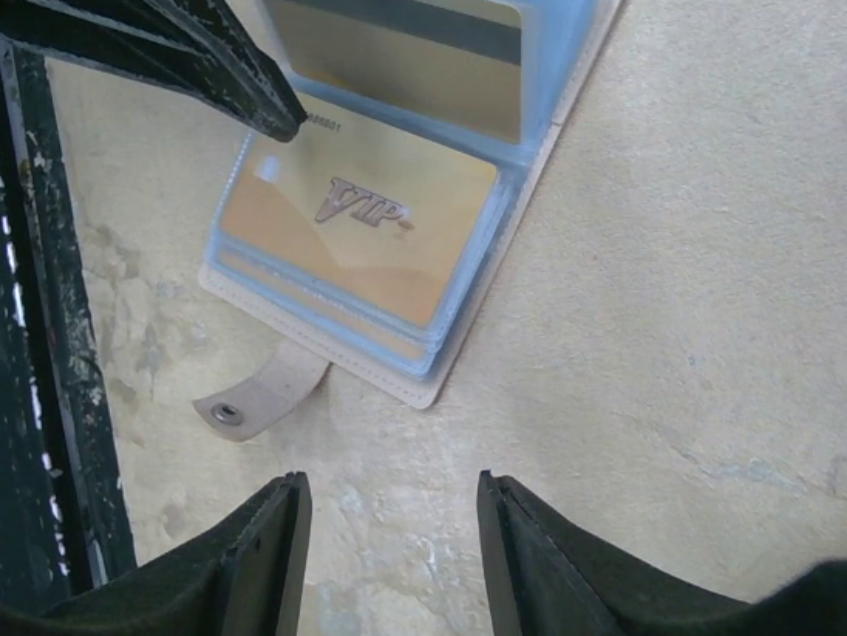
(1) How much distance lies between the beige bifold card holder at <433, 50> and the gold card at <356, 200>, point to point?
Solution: 5.2 cm.
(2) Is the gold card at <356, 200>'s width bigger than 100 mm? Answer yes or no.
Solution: No.
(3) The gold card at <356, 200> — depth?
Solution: 21.9 cm.
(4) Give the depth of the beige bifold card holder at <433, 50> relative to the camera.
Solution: 19.2 cm.
